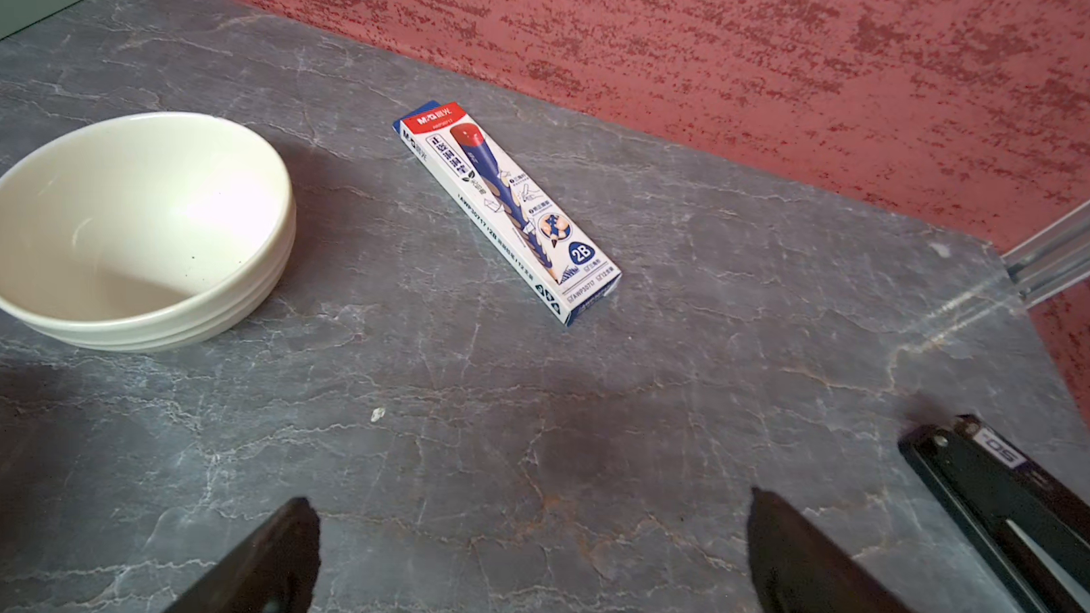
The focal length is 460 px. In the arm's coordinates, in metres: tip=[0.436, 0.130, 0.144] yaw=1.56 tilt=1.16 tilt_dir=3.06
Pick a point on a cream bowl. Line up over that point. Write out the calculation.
Cream bowl: pixel (130, 242)
Spot straight below the gripper: (478, 594)
Gap right in the image ≈ -0.191 m
Gap up in the image ≈ 0.133 m
Image right, in the arm's axes = (cos(yaw), sin(yaw)) = (cos(1.56), sin(1.56)) = (0.011, 1.000)
Image up, in the arm's axes = (-sin(yaw), cos(yaw)) = (-1.000, 0.011)
Move = gap right × image right + gap up × image up = -0.191 × (0.011, 1.000) + 0.133 × (-1.000, 0.011) = (-0.135, -0.190) m
New position = tip + move = (0.436, 0.130) + (-0.135, -0.190) = (0.301, -0.060) m
Length of the move = √((-0.135)² + (-0.190)²) = 0.233 m
Lined up to begin with (within 0.02 m)? 0.233 ≥ 0.02, so no
